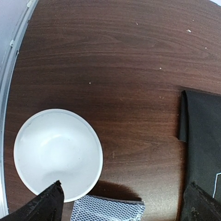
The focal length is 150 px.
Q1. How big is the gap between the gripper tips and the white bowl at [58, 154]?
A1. About 0.151 m from the white bowl at [58, 154].

